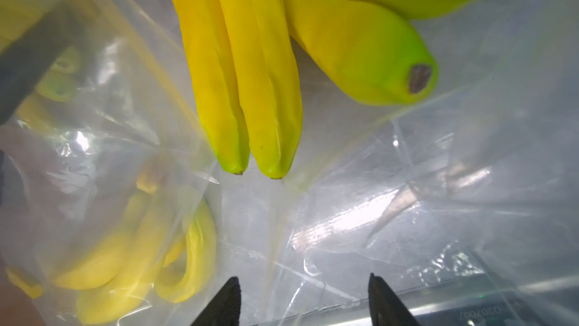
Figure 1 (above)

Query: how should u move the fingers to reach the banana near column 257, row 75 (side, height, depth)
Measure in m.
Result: left by 0.025 metres, up by 0.076 metres, forward by 0.053 metres
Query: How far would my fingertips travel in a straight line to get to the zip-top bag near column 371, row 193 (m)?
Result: approx. 0.103 metres
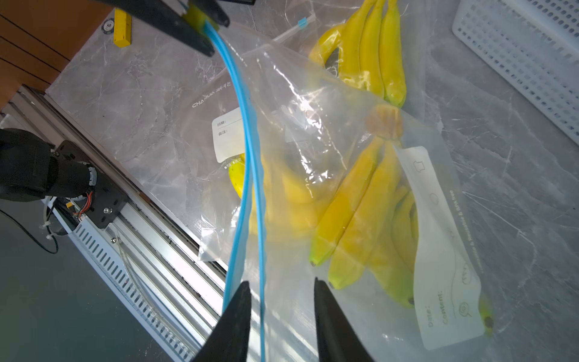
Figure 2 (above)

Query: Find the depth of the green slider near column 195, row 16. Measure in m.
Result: approx. 0.082 metres
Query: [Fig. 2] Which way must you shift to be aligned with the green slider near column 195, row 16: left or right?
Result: left
